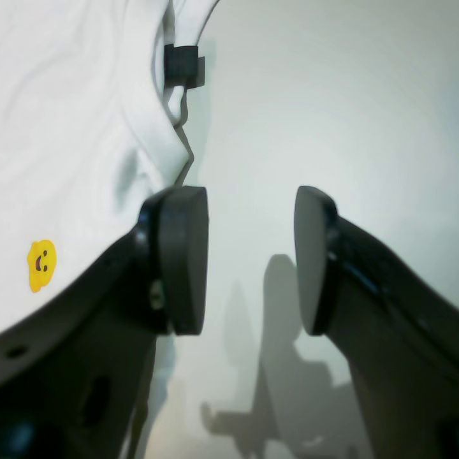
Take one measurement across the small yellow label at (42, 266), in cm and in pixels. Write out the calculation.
Real size ≈ 3.1 cm
Edge pixels: (42, 240), (42, 287)
Size in the image = 287 − 240 = 47 px
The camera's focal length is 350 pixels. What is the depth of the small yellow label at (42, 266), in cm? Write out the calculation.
Depth = focal length × real size / size in the image = 350 × 3.1 / 47 = 23.1 cm
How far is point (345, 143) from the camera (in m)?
0.187
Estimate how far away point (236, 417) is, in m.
0.189
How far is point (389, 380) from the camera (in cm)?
6.8
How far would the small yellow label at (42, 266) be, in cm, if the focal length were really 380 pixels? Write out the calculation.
Depth = focal length × real size / size in the image = 380 × 3.1 / 47 = 25.1 cm
